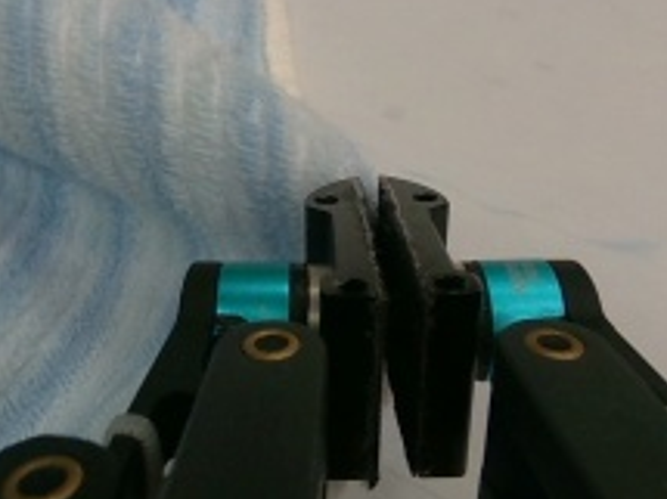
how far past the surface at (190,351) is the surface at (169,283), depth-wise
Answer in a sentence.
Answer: Measured from the camera, the surface at (169,283) sits behind the surface at (190,351) by 0.033 m.
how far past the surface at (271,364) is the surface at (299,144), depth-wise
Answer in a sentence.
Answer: Measured from the camera, the surface at (299,144) sits behind the surface at (271,364) by 0.034 m.
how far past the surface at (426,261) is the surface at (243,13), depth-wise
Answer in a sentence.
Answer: Measured from the camera, the surface at (243,13) sits behind the surface at (426,261) by 0.088 m.
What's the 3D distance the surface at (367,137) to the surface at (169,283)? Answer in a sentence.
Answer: From the surface at (367,137) to the surface at (169,283) it is 0.066 m.
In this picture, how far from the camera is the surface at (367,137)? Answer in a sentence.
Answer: Relative to the camera, the surface at (367,137) sits at a depth of 0.153 m.
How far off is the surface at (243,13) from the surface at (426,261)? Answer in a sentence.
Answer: distance from the surface at (426,261) to the surface at (243,13) is roughly 0.113 m
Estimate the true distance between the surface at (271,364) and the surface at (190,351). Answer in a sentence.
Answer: The distance separating the surface at (271,364) and the surface at (190,351) is roughly 0.011 m.
